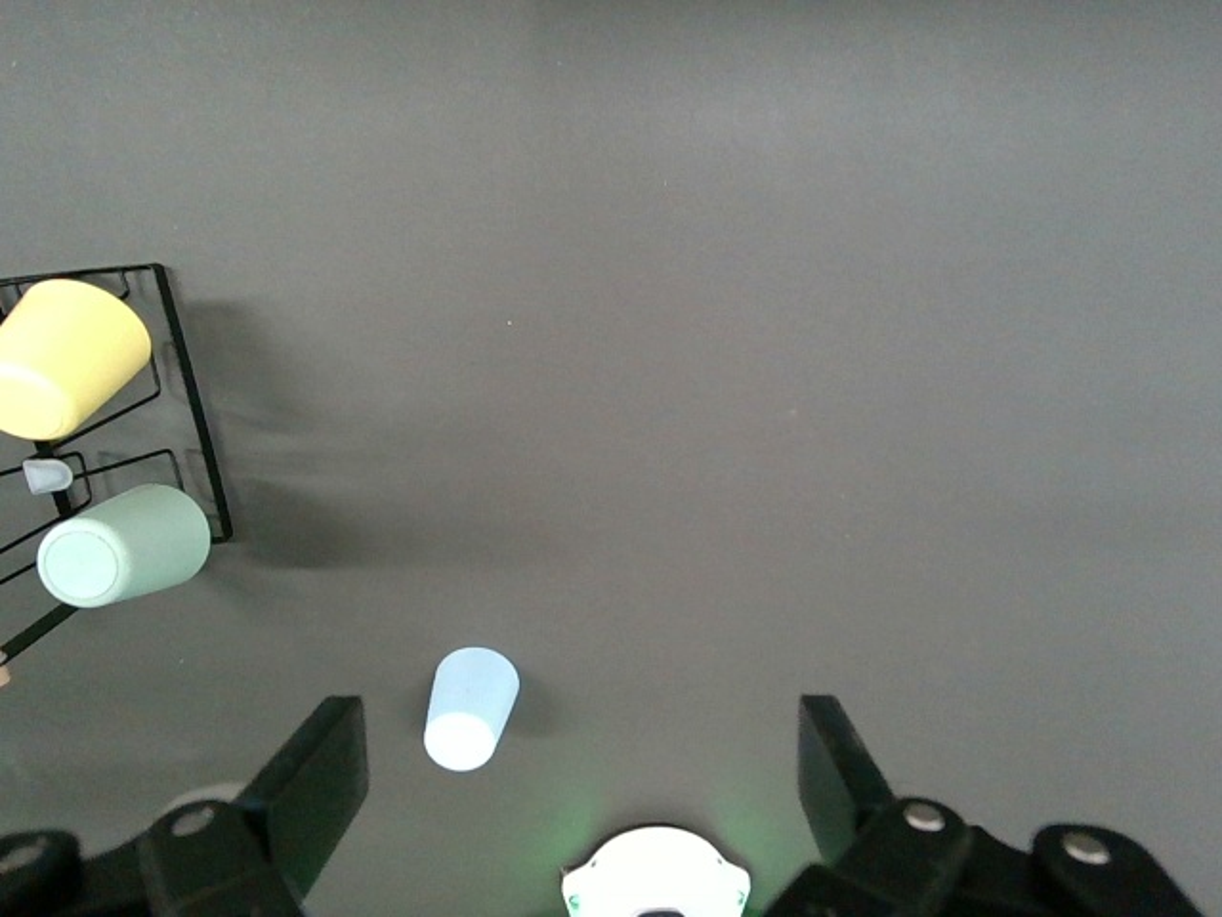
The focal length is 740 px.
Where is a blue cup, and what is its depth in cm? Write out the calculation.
Pixel: (470, 707)
Edges: (448, 768), (488, 648)
Size in the image = sqrt((488 - 448)**2 + (768 - 648)**2) = 126 px
Real size ~ 10.5 cm
Distance = focal length * real size / size in the image = 740 * 10.5 / 126 = 61.7 cm
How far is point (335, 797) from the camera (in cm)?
13.5
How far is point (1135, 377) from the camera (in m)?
0.587
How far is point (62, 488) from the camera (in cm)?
57.3
